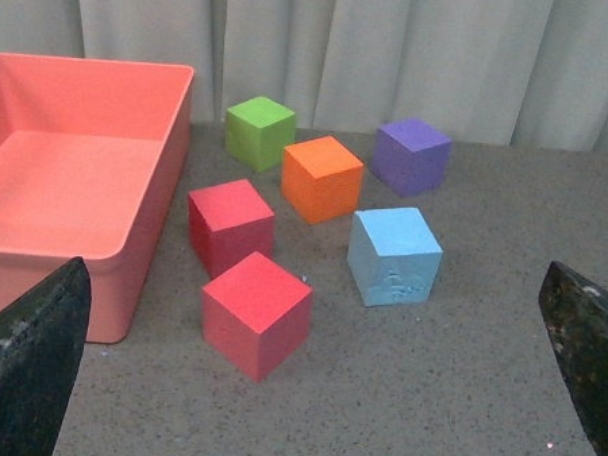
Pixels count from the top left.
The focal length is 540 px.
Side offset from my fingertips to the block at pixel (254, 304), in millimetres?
left: 15 millimetres
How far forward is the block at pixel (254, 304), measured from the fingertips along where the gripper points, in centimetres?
about 21.2 centimetres
